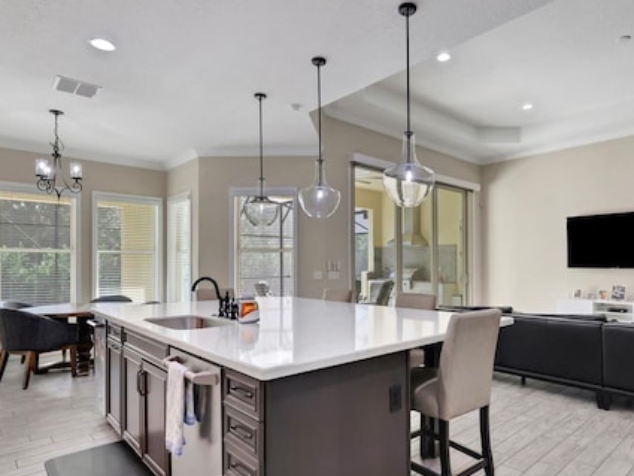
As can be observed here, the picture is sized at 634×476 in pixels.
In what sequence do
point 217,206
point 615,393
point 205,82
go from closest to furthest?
1. point 615,393
2. point 205,82
3. point 217,206

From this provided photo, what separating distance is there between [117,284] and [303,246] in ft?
10.1

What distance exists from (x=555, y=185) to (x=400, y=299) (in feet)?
14.5

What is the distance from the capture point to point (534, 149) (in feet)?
21.9

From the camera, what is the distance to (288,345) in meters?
1.87

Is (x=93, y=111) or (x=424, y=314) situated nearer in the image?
(x=424, y=314)

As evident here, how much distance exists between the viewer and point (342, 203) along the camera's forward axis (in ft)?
18.1

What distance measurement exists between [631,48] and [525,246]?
3.42m

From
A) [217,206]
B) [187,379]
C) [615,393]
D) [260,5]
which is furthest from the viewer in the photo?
[217,206]

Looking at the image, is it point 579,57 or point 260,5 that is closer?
point 260,5

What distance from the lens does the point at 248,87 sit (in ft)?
13.1

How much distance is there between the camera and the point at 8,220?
6078 millimetres

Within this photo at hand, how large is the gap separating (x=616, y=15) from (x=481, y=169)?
408 cm

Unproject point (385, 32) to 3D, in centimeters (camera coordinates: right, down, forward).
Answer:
(48, -139, 289)

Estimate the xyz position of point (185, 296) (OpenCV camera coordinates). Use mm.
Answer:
(-1894, 879, 6479)

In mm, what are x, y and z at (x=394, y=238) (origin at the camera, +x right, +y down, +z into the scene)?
(1211, 10, 6333)

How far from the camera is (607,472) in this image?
2266mm

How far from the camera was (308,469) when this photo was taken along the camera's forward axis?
161 cm

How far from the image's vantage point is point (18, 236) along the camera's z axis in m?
6.11

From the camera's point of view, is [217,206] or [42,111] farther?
[217,206]

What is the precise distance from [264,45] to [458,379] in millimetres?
2632

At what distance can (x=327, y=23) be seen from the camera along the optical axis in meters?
2.84

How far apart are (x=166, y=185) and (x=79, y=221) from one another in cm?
133
